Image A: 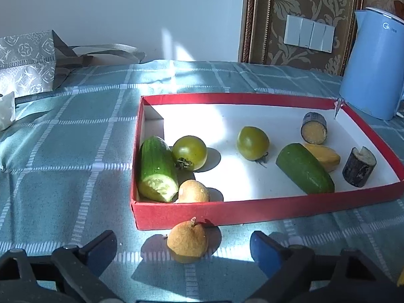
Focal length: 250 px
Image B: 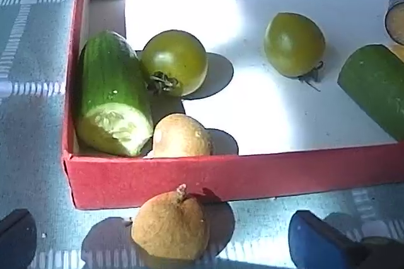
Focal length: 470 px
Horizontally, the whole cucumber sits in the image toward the right.
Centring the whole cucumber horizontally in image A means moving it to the left.
